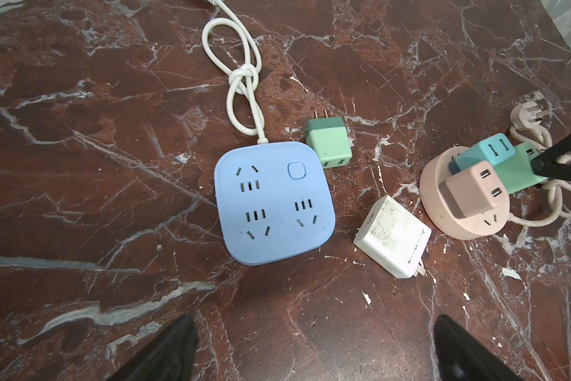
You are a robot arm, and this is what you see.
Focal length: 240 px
Please work out how wide the blue square power strip is. (in cm)
=> about 9.8 centimetres
I want to know how far the blue square power strip @ (273, 197) is from the white plug @ (528, 114). (in cm)
=> about 38.4 centimetres
Which is farther away in this picture, the white plug @ (528, 114) or the blue square power strip?
=> the white plug
